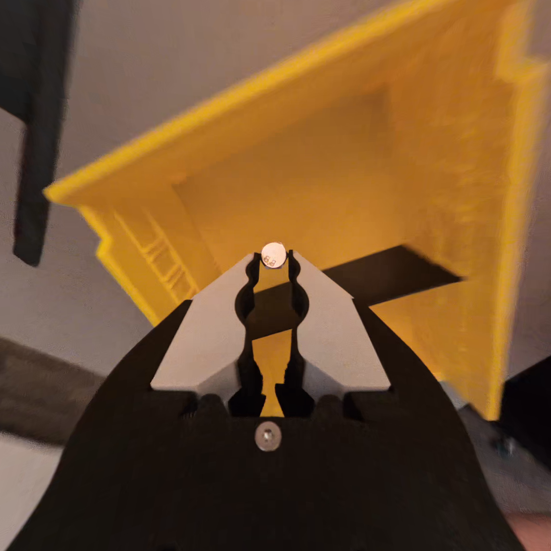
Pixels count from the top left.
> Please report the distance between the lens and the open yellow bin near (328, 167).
roughly 197 mm
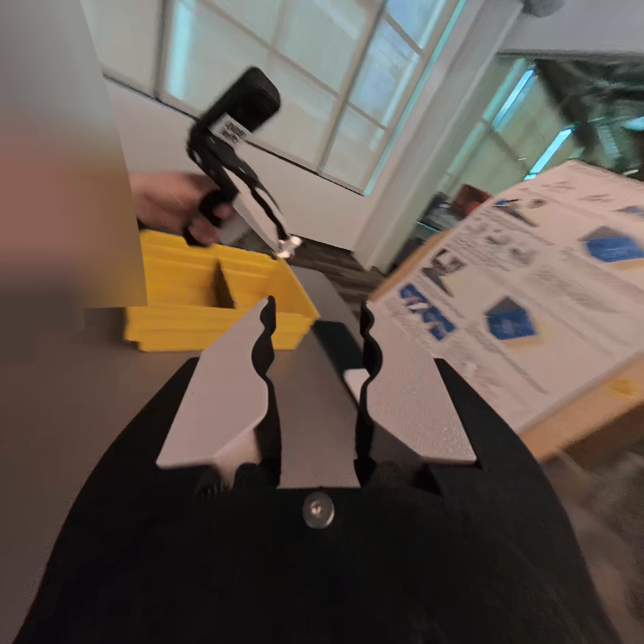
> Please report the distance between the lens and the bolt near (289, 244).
roughly 273 mm
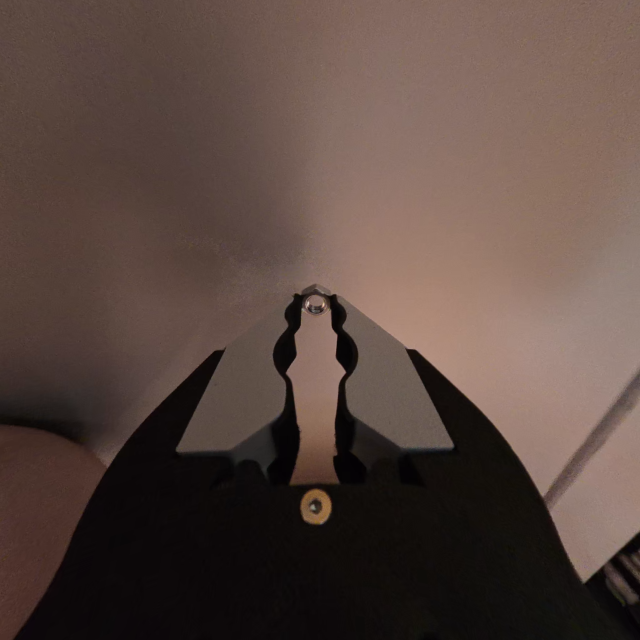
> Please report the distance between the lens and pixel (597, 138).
roughly 155 mm
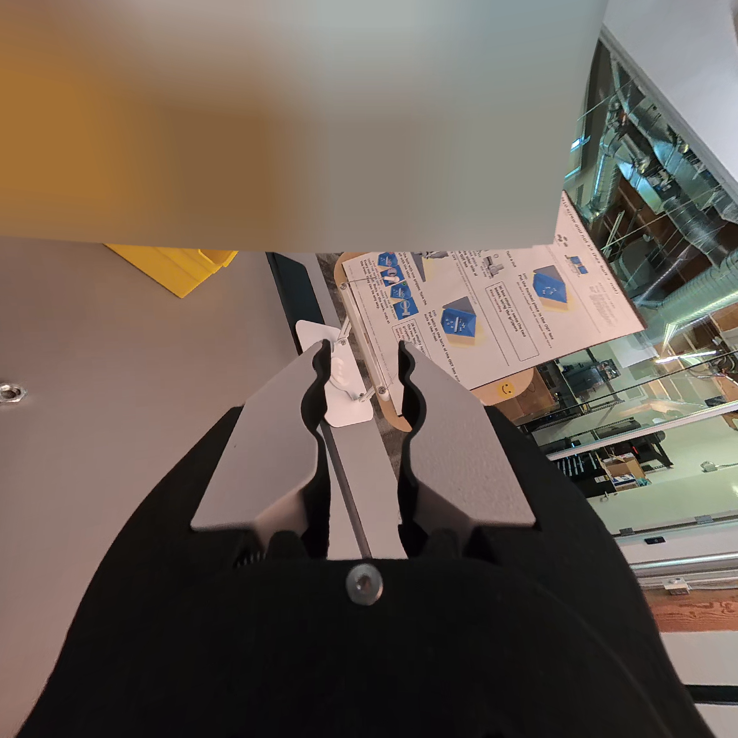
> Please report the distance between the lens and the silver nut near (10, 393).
roughly 259 mm
